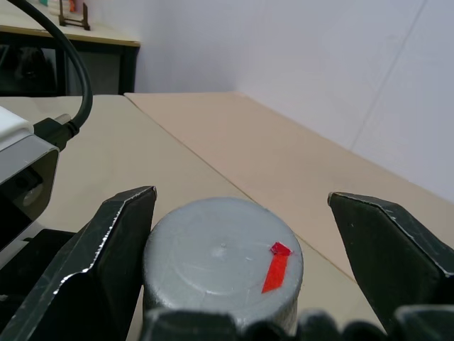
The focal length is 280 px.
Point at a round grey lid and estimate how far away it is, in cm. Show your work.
Pixel: (208, 255)
Edges: (146, 244), (301, 274)
Apparent size = √((301 - 146)² + (274 - 244)²) = 158 px
Physical size ≈ 4.4 cm
Depth = focal length × physical size / apparent size = 280 × 4.4 / 158 = 7.8 cm
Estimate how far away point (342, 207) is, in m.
0.094
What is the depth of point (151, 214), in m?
0.096
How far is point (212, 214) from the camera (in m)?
0.085
